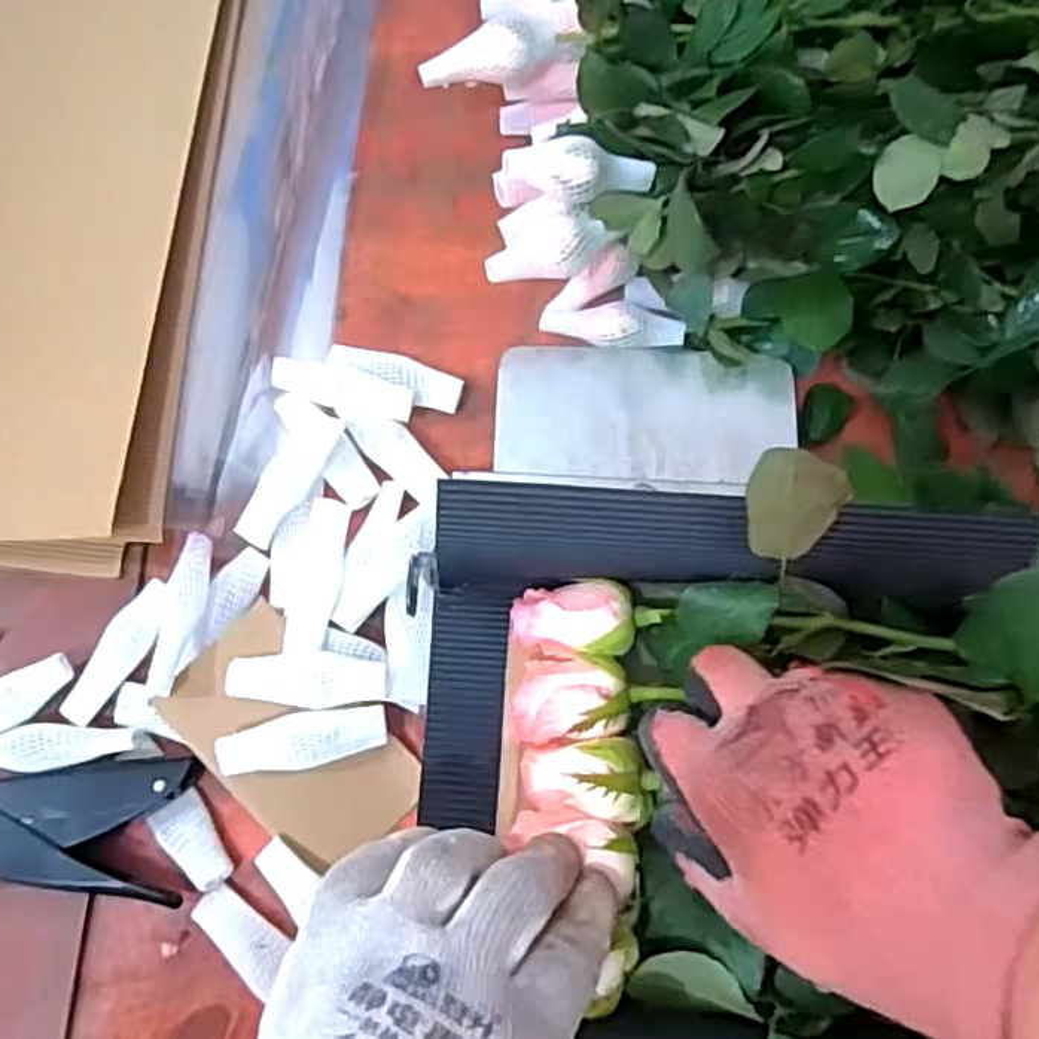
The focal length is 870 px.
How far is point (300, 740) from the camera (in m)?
0.44
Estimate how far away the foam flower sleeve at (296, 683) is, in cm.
46.1
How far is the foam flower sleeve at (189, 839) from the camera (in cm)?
45.4
